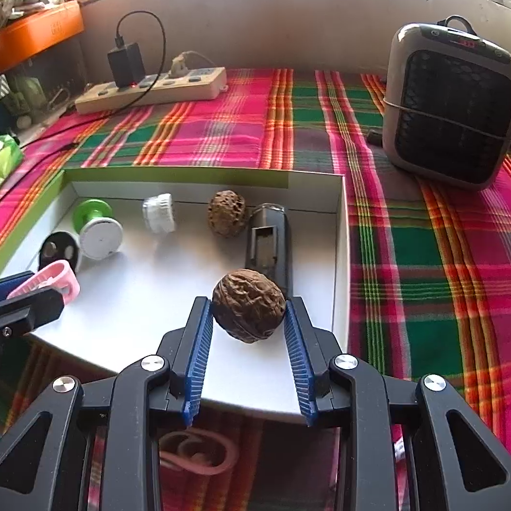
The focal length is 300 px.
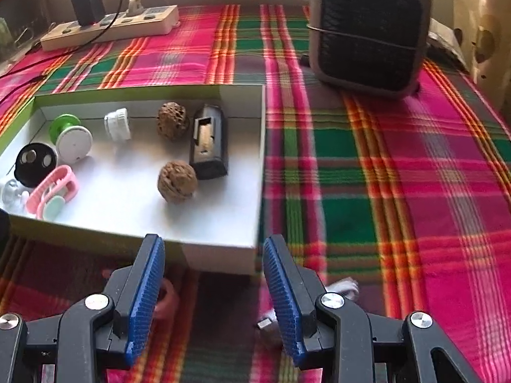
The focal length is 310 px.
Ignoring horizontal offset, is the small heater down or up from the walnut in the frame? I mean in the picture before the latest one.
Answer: up
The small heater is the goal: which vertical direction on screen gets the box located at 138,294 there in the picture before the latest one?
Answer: up
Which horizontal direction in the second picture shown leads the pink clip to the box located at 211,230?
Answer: right
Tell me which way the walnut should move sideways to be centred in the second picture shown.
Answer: right
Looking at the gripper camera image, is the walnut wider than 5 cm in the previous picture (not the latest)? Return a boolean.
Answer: false
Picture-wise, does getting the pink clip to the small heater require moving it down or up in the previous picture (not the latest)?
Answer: up
